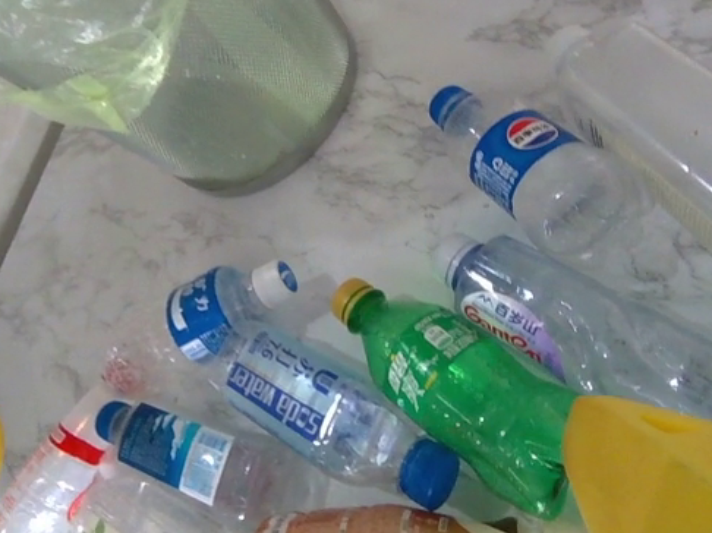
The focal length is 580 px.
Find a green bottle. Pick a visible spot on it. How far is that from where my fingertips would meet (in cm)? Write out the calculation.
Where the fingertips would meet: pixel (283, 423), depth ≈ 9.3 cm
Green bottle: pixel (471, 409), depth ≈ 27.7 cm
Forward = object depth - fingertip depth = 27.7 - 9.3 = 18.4 cm
Right of the fingertips ≈ 9.2 cm
Down from the fingertips ≈ 6.5 cm
Distance = sqrt(forward^2 + right^2 + down^2) = sqrt(18.4^2 + 9.2^2 + 6.5^2) = 21.6 cm
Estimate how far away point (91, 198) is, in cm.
66.2
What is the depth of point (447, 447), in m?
0.293
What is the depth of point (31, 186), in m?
0.773
